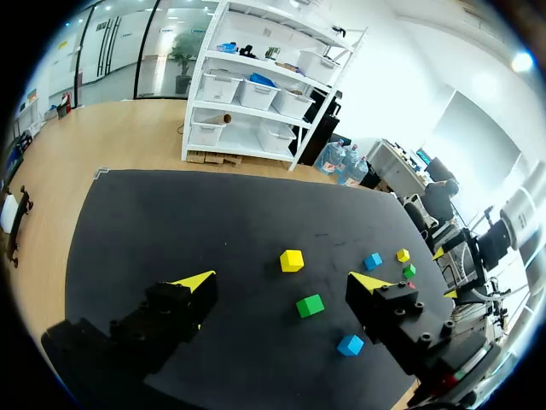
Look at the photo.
In reality, the yellow cube at (291, 258) is 3.9 centimetres wide.
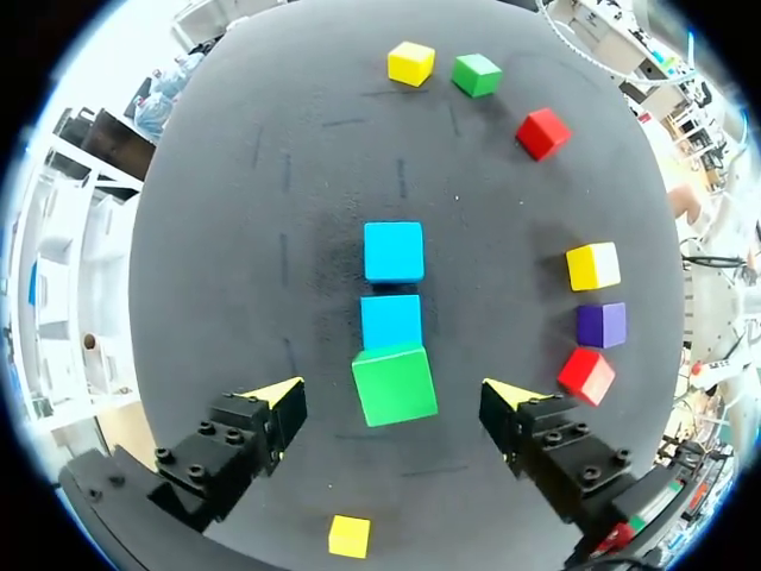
In reality, the blue cube at (392, 243) is 2.9 centimetres wide.
